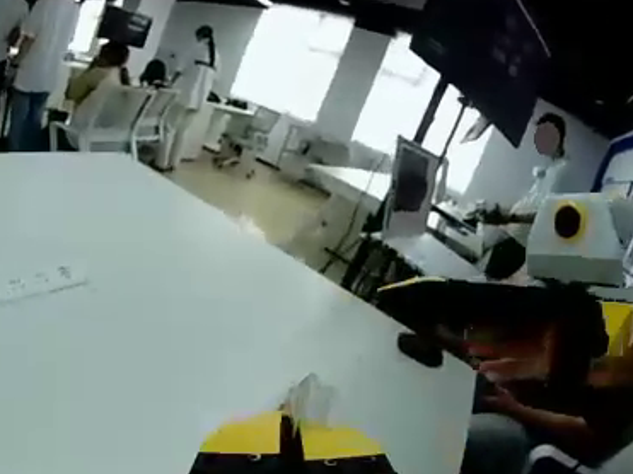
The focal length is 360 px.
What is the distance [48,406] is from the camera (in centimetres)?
24.7

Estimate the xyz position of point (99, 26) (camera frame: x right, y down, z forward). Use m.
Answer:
(-1.961, -1.996, 2.495)

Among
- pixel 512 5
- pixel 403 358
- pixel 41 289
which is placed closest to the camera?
pixel 41 289

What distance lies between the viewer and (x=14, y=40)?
1.51 metres

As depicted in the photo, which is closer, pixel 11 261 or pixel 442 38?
pixel 11 261

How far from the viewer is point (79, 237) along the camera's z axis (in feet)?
1.73

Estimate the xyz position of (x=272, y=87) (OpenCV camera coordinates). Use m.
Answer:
(-0.659, -2.324, 5.263)

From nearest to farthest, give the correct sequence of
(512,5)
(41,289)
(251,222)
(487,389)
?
(41,289)
(512,5)
(487,389)
(251,222)

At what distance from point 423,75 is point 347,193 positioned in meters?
3.32

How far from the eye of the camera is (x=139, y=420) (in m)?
0.29

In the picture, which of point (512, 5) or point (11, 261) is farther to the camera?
point (512, 5)

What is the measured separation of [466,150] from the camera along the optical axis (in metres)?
4.33

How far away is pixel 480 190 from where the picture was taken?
4.31 metres

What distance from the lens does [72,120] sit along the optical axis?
70.19 inches

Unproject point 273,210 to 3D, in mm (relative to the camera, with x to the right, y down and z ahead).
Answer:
(-445, -278, 3770)

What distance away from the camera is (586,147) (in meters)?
3.59

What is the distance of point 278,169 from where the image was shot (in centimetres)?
508.1

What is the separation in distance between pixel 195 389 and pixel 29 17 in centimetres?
268.3

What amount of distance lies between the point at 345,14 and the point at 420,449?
18.625ft

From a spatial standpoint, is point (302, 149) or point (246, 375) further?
point (302, 149)

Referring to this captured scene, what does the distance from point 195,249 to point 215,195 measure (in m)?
2.94

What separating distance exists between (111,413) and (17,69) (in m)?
2.60

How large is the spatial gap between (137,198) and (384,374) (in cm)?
65.7
